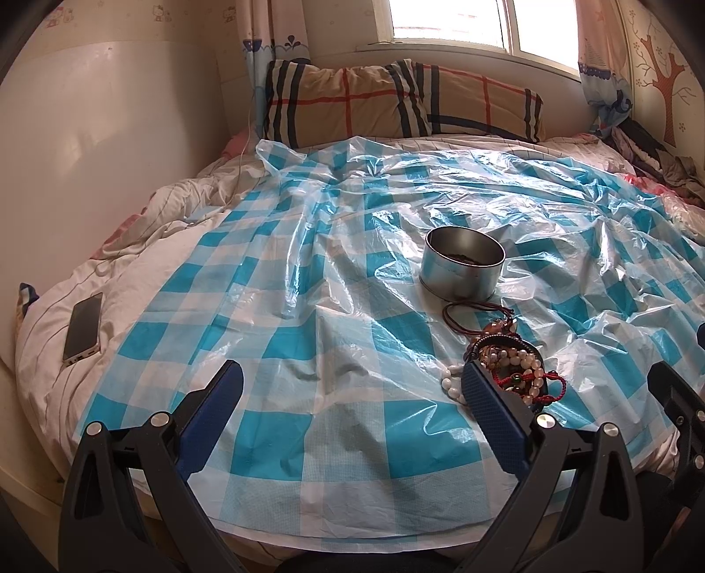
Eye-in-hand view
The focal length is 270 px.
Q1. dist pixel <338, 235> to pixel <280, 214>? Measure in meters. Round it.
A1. Looks like 0.14 m.

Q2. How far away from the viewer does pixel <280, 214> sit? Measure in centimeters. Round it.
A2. The depth is 47 cm.

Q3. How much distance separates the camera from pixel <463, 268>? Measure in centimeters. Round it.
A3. It's about 26 cm away.

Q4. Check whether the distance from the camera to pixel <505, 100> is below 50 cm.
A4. no

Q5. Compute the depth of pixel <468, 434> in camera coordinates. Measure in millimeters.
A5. Close to 140 mm.

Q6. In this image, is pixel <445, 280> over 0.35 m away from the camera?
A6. no

